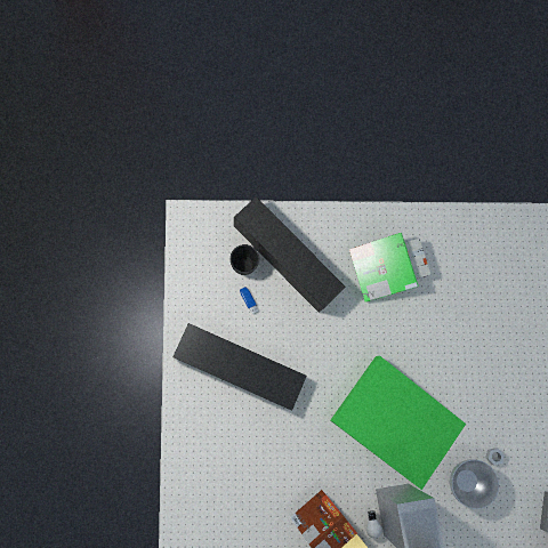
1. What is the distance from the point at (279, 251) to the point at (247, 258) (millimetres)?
85
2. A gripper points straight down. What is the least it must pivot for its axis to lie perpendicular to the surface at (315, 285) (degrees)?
0
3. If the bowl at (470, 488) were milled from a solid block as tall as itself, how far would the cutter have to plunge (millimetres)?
39
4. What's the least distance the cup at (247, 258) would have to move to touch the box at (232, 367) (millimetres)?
115
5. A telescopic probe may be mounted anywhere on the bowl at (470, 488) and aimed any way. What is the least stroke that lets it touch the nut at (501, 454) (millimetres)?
17
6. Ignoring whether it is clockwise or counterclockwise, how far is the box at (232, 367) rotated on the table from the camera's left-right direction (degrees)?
23
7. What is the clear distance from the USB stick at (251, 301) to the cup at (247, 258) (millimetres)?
21
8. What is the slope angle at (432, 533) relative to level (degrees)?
0
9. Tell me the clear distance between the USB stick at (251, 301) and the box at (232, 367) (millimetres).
63
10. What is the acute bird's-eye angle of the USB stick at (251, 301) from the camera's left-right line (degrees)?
62
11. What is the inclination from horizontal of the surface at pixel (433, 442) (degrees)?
10
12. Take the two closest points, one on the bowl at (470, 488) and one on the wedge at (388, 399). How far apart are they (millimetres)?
26
